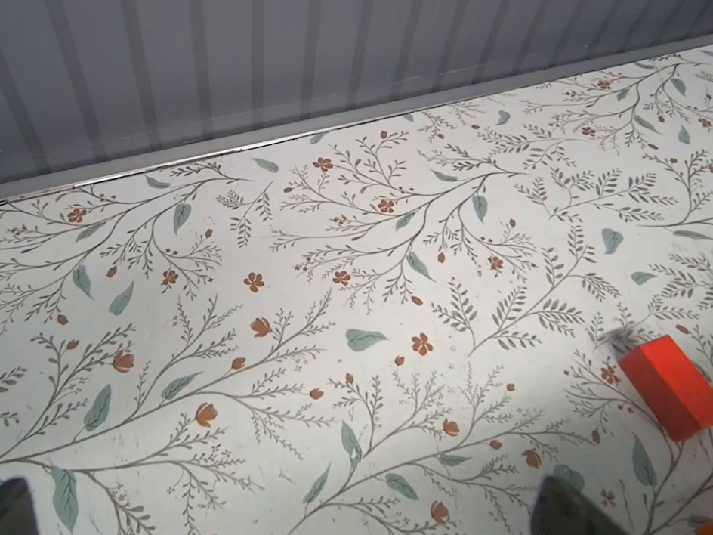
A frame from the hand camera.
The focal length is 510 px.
How far away from the viewer does the spot at pixel (226, 149) sit (millimetres)? Leave out the unit.
491
Along the viewing direction, how far away is the spot at pixel (91, 154) (millimetres)? Leave out the unit.
476
Is distance camera to the spot at pixel (261, 155) smaller than 1100 millimeters? Write 1 for yes and 0 for no.
1
The spot at pixel (137, 414) — depth (millimetres)? Leave out the unit.
345
Which is farther out, the spot at pixel (499, 140) or the spot at pixel (236, 469)?
spot at pixel (499, 140)
Camera distance of the spot at pixel (67, 400) (millimetres)? Leave out the unit.
341
In the actual world, the spot at pixel (236, 469) is how far from the spot at pixel (261, 155) (millimetres)? Leave out the unit.
277
